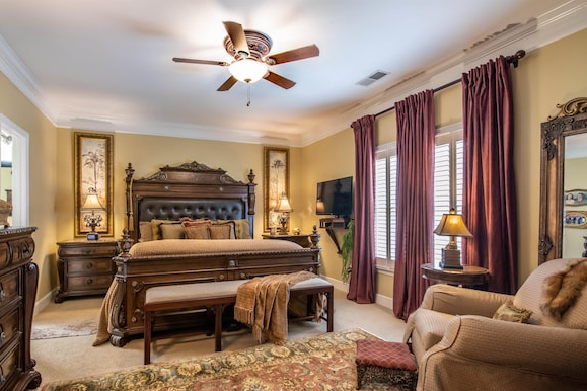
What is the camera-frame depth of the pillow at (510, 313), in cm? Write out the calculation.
Opposite edges: (496, 309), (528, 322)
True size parallel to the image plane ≈ 22.9 cm
Size in pixels = sqrt((528 - 496)^2 + (322 - 309)^2) = 35 px
Focal length ≈ 300 px
Distance = focal length * true size / size in pixels = 300 * 22.9 / 35 = 196.3 cm
